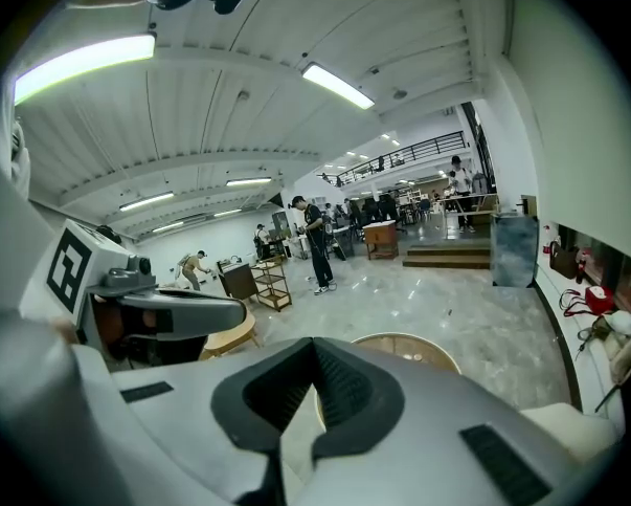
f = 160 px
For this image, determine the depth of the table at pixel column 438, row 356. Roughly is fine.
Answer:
21 in
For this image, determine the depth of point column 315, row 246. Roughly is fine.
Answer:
96 in
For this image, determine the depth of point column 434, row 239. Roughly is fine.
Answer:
109 in
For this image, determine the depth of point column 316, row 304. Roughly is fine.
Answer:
86 in
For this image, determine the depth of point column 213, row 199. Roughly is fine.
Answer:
172 in
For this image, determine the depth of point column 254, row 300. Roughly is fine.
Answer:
111 in
